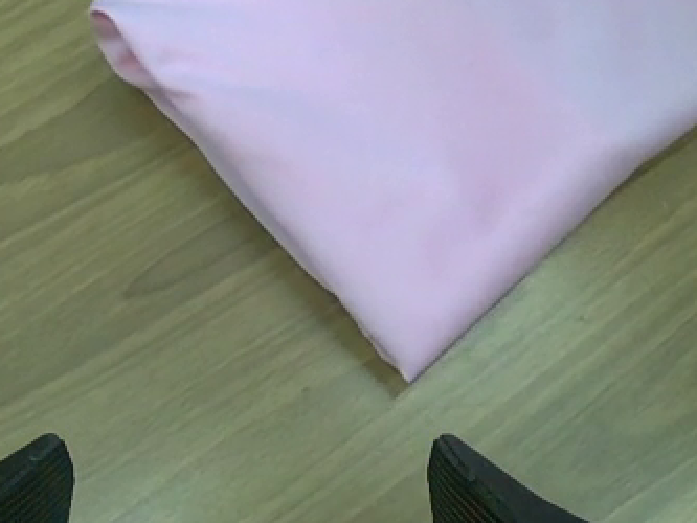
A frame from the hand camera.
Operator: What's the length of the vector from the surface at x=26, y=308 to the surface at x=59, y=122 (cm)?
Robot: About 8 cm
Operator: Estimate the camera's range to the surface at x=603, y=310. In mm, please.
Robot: About 321 mm
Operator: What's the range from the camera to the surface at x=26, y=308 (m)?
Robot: About 0.30 m
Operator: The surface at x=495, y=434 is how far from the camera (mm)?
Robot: About 301 mm
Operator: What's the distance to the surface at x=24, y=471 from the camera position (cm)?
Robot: About 12 cm
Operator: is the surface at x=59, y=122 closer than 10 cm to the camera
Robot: No
